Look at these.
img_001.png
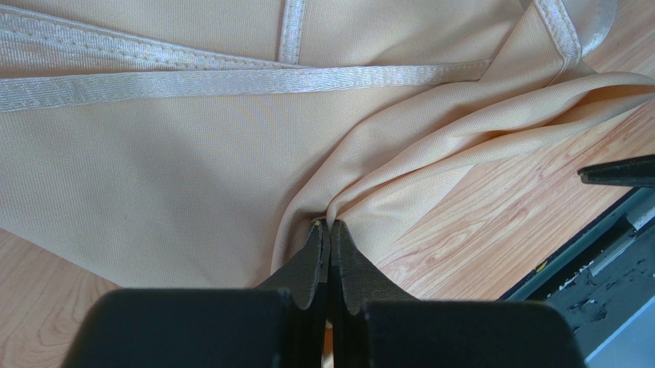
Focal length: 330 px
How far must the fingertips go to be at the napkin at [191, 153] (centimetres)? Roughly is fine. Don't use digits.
seven centimetres
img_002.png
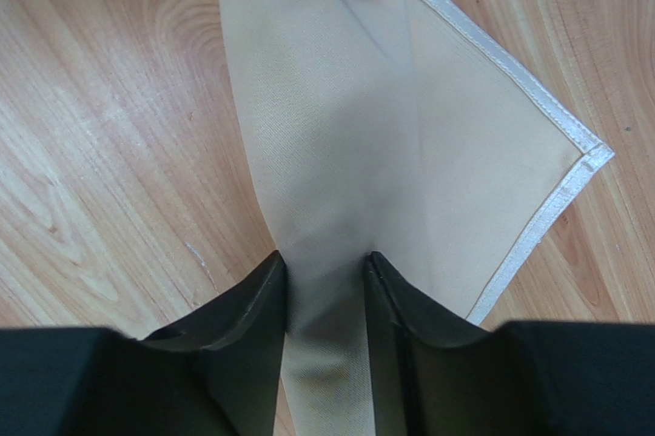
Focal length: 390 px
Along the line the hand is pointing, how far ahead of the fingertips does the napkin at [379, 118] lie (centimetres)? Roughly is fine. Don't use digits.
four centimetres
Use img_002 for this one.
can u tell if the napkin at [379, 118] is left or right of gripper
right
